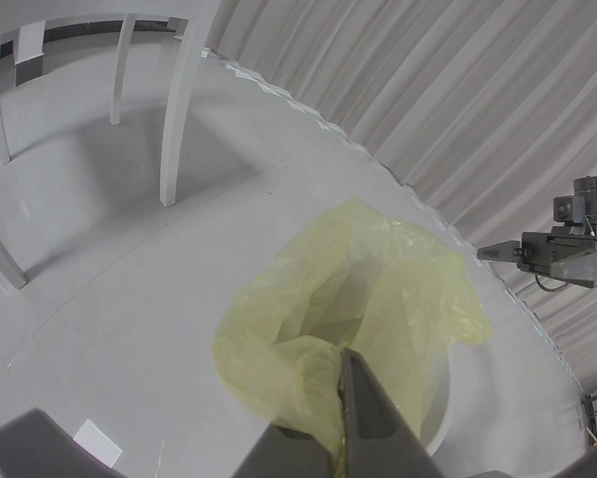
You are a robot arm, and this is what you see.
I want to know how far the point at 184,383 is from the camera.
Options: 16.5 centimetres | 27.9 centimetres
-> 27.9 centimetres
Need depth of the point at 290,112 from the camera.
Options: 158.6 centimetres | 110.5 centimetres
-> 110.5 centimetres
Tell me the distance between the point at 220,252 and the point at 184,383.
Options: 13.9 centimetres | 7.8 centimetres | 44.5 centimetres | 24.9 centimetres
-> 24.9 centimetres
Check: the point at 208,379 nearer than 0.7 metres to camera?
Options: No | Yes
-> Yes
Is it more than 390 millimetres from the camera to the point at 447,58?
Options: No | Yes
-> Yes
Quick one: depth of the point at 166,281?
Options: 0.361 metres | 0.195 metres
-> 0.361 metres
